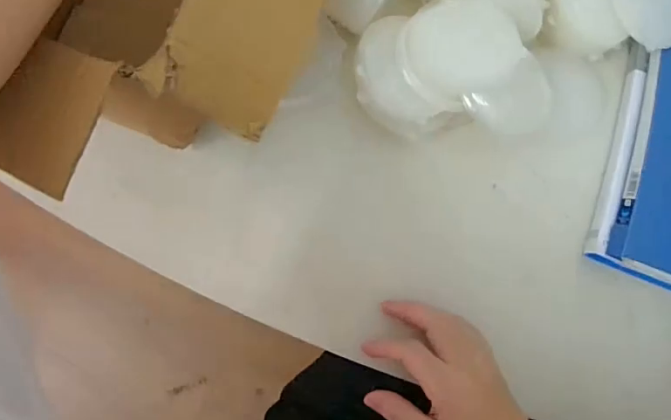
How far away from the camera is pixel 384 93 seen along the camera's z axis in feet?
1.36

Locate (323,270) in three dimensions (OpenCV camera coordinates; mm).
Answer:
(-10, 50, 441)

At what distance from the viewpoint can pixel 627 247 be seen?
41.3 centimetres

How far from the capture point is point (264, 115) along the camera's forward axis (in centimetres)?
33.2

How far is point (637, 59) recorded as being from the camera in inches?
18.25

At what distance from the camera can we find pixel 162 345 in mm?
1135

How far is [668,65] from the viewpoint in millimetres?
422

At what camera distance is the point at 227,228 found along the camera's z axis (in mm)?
439

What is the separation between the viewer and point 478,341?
0.40m

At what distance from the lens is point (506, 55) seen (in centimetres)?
39.9
